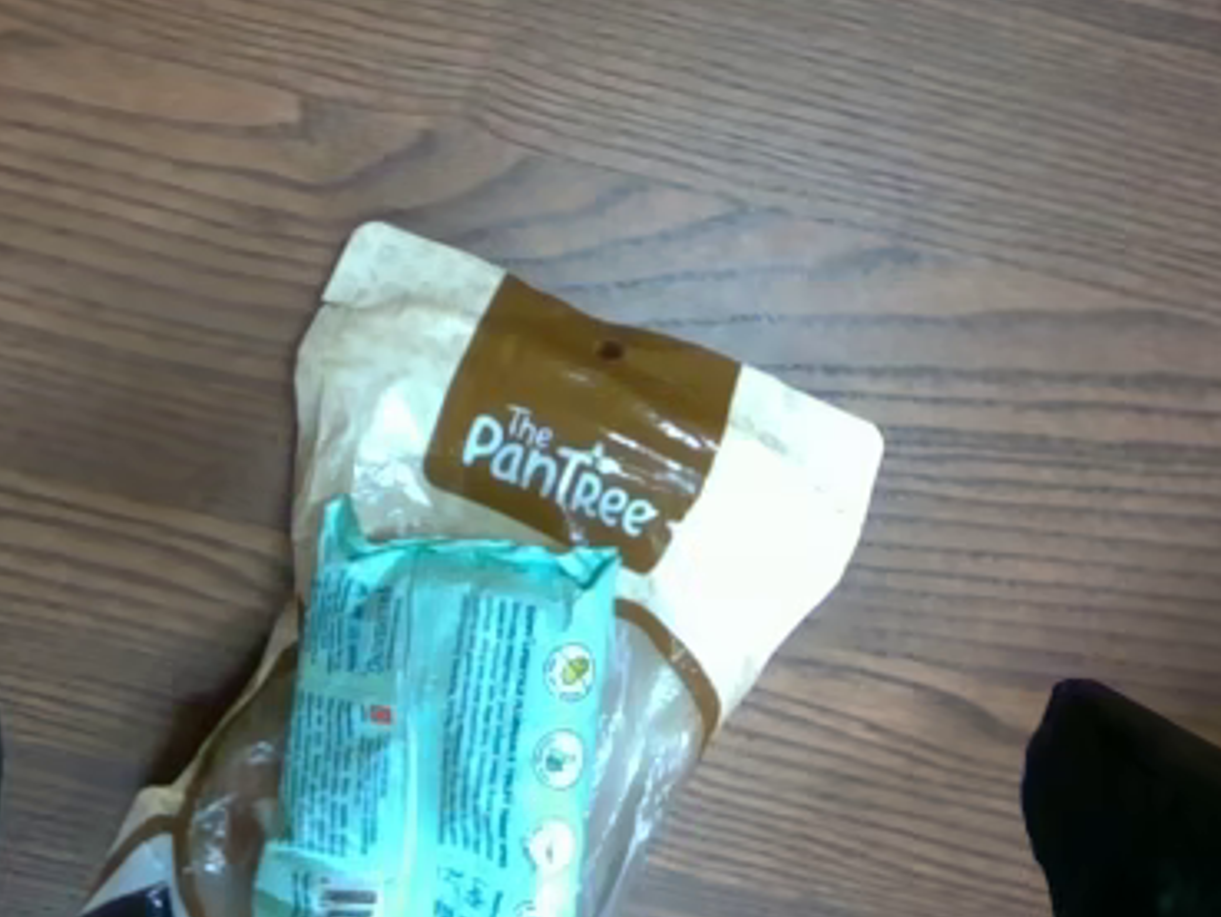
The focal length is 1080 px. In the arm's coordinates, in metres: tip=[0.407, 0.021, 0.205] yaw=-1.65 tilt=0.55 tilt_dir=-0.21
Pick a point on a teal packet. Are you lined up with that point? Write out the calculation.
Teal packet: pixel (428, 842)
Where the gripper would land: (436, 558)
Gap right in the image ≈ -0.001 m
Gap up in the image ≈ -0.064 m
Image right, in the arm's axes = (cos(yaw), sin(yaw)) = (cos(-1.65), sin(-1.65)) = (-0.079, -0.997)
Image up, in the arm's axes = (-sin(yaw), cos(yaw)) = (0.997, -0.079)
Move = gap right × image right + gap up × image up = -0.001 × (-0.079, -0.997) + (-0.064) × (0.997, -0.079) = (-0.064, 0.006) m
Goal = tip + move = (0.407, 0.021) + (-0.064, 0.006) = (0.343, 0.027) m
Distance to move = √((-0.064)² + 0.006²) = 0.064 m
Lined up (within 0.02 m)? 0.064 ≥ 0.02, so no
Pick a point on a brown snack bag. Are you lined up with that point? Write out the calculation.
Brown snack bag: pixel (514, 418)
Where the gripper would land: (436, 558)
Gap right in the image ≈ 0.019 m
Gap up in the image ≈ 0.033 m
Image right, in the arm's axes = (cos(yaw), sin(yaw)) = (cos(-1.65), sin(-1.65)) = (-0.079, -0.997)
Image up, in the arm's axes = (-sin(yaw), cos(yaw)) = (0.997, -0.079)
Move = gap right × image right + gap up × image up = 0.019 × (-0.079, -0.997) + 0.033 × (0.997, -0.079) = (0.031, -0.022) m
Goal = tip + move = (0.407, 0.021) + (0.031, -0.022) = (0.438, -0.001) m
Distance to move = √(0.031² + (-0.022)²) = 0.038 m
Lined up (within 0.02 m)? 0.038 ≥ 0.02, so no
